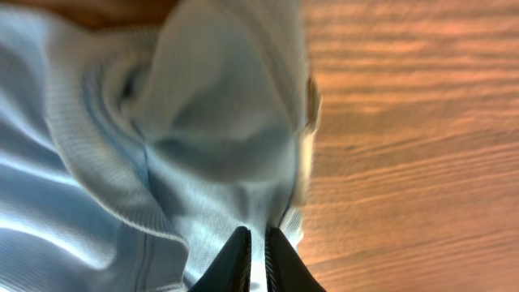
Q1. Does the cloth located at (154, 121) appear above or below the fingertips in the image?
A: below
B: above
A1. B: above

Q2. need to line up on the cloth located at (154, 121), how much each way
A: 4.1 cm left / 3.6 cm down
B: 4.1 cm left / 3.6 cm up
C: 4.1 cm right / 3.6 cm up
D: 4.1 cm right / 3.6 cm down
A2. B: 4.1 cm left / 3.6 cm up

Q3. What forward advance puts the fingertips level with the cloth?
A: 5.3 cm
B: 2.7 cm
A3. B: 2.7 cm

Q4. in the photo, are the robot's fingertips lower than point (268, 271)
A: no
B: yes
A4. A: no

